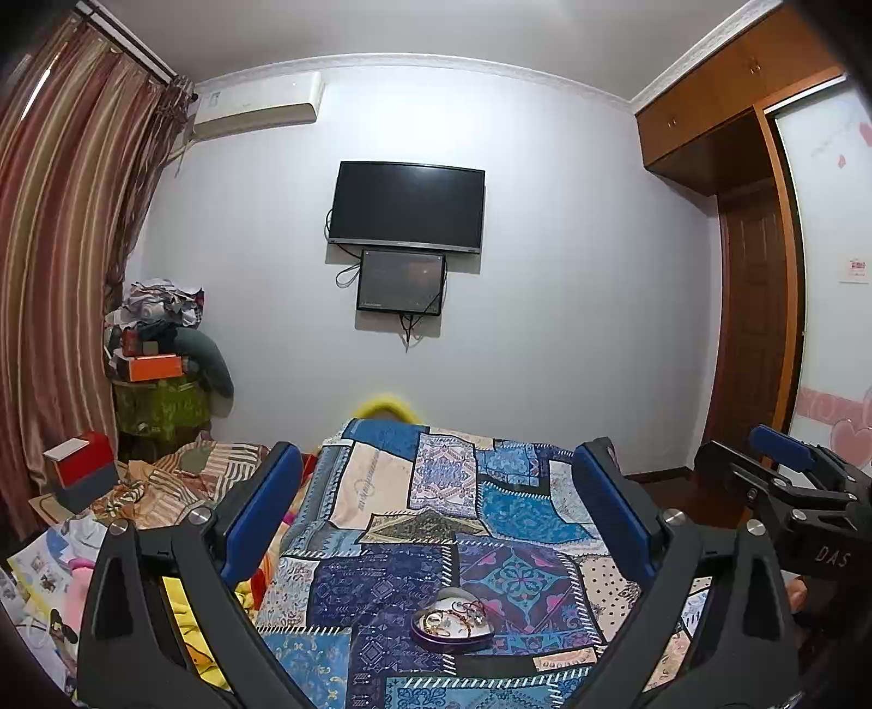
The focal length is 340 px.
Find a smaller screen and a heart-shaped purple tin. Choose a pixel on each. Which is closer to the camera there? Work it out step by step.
Smaller screen: pixel (400, 281), depth ≈ 150.7 cm
Heart-shaped purple tin: pixel (452, 626), depth ≈ 30.3 cm
Comparison: 30.3 < 150.7
Closer: heart-shaped purple tin
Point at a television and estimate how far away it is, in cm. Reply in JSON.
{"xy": [406, 206], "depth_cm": 147.6}
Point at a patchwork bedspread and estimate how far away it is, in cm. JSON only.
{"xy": [425, 491], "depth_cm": 77.1}
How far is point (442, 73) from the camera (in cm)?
146.8
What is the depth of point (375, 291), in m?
1.51
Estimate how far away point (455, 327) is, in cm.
162.2
